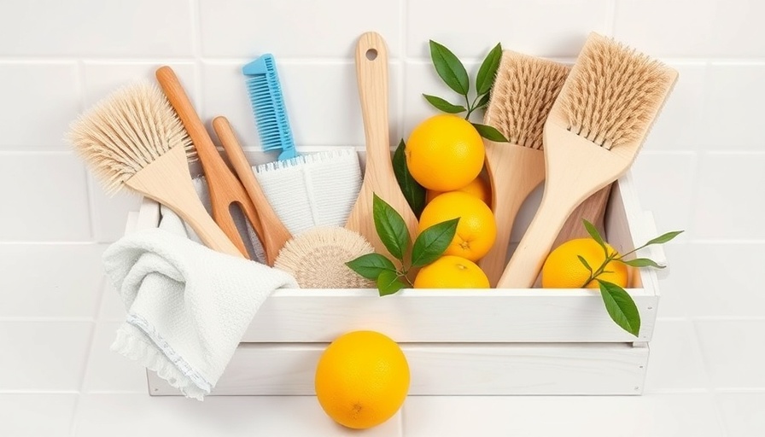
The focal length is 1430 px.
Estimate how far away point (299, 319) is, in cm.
111.0
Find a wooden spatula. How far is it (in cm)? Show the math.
Position in the image: (376, 142)
Edge pixels: (370, 32), (382, 253)
Span in pixels = √((382 - 370)² + (253 - 32)²) = 221 px
Physical span ≈ 19.1 cm
Distance from the camera = focal length × physical span / span in pixels = 1430 × 19.1 / 221 = 123.6 cm
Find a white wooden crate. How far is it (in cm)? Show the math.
Position in the image: (458, 329)
Edge pixels: (150, 375), (654, 320)
Span in pixels = √((654 - 150)² + (375 - 320)²) = 507 px
Physical span ≈ 40.0 cm
Distance from the camera = focal length × physical span / span in pixels = 1430 × 40.0 / 507 = 112.8 cm
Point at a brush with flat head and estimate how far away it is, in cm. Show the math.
Position in the image: (589, 140)
Edge pixels: (512, 286), (635, 53)
Span in pixels = √((635 - 512)² + (286 - 53)²) = 263 px
Physical span ≈ 21.7 cm
Distance from the camera = focal length × physical span / span in pixels = 1430 × 21.7 / 263 = 118.0 cm
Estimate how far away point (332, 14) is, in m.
1.20
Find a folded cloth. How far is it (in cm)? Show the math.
Position in the image: (185, 303)
Edge pixels: (134, 233), (226, 364)
Span in pixels = √((226 - 134)² + (364 - 233)²) = 160 px
Physical span ≈ 12.2 cm
Distance from the camera = focal length × physical span / span in pixels = 1430 × 12.2 / 160 = 109.0 cm
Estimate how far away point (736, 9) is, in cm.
121.1
